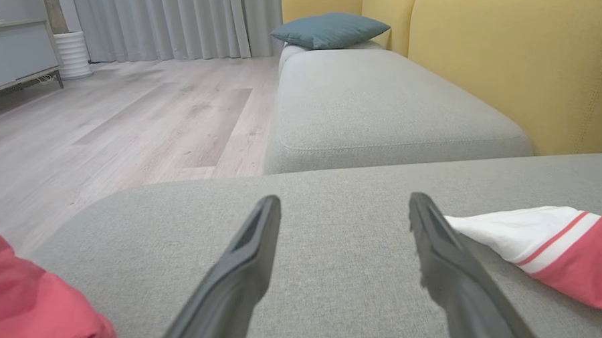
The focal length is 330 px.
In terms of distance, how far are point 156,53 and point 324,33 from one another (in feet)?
8.857

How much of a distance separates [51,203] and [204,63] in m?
2.508

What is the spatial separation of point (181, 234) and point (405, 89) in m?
0.701

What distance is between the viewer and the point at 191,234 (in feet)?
1.162

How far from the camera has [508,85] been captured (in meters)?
0.758

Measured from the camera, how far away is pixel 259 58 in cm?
361.1

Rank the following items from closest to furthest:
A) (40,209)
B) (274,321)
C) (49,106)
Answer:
(274,321)
(40,209)
(49,106)

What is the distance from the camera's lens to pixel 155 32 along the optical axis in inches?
140.36

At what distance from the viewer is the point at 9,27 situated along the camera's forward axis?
221.2cm

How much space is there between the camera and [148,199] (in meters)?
0.443

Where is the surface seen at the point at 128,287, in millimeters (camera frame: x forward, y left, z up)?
(296, 148, -102)

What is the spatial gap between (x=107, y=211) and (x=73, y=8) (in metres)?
3.968

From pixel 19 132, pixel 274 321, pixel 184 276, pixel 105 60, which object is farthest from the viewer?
pixel 105 60

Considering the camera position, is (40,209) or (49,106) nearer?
(40,209)

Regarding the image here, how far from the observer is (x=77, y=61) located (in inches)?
115.50

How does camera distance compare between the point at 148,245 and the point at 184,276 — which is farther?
the point at 148,245

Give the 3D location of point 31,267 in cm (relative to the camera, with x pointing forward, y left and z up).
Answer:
(24.7, 18.9, -7.0)

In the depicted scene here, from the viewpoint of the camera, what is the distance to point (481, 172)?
419 millimetres

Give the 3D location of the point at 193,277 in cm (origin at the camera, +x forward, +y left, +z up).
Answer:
(29.4, 9.2, -9.5)

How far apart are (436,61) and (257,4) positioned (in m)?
2.788

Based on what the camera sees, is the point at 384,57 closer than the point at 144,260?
No

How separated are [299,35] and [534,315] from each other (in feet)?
5.440

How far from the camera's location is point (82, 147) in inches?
62.36
